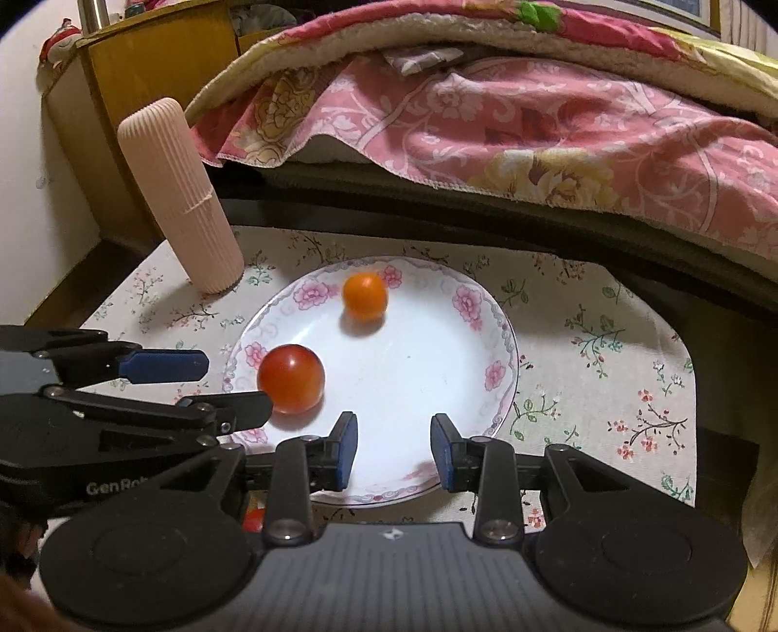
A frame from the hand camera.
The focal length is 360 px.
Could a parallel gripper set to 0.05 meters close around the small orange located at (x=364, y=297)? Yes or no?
yes
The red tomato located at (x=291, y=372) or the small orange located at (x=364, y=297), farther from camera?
The small orange is the farther one.
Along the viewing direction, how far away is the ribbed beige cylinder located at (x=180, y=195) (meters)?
It's 0.235 meters away.
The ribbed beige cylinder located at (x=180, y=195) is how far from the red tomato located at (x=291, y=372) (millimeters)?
It comes to 176 millimeters.
